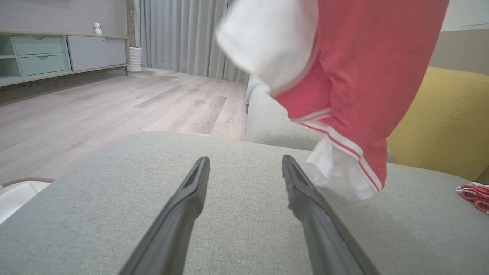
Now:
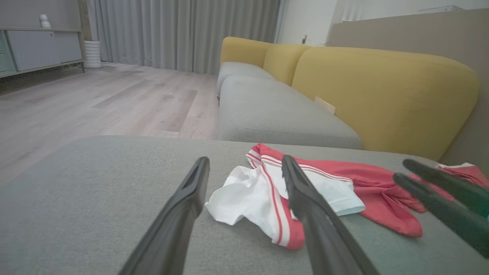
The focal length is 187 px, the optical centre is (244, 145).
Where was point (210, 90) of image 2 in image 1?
[239, 97]
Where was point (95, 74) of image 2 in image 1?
[136, 77]
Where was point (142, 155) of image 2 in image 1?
[191, 149]
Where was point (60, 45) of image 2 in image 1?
[109, 50]
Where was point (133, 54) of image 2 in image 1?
[170, 60]
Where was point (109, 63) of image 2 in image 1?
[148, 68]
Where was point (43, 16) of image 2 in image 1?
[97, 24]
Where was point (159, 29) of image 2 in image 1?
[195, 39]
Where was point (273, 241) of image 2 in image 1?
hidden
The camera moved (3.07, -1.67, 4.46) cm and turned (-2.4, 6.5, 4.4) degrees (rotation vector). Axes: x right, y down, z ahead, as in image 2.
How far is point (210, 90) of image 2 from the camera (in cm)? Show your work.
Match in image 1: (239, 97)
Lens distortion: small
With the camera's turn undone = (239, 97) rotated by (2.4, -6.5, -4.4) degrees = (213, 89)
Parallax in x = 213 − 210 = 3 px, too small to triangulate
Depth ≈ 239.0 cm
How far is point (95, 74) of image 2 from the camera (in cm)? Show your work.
Match in image 1: (136, 77)
Lens distortion: too large to triangulate
Depth ≈ 229.7 cm
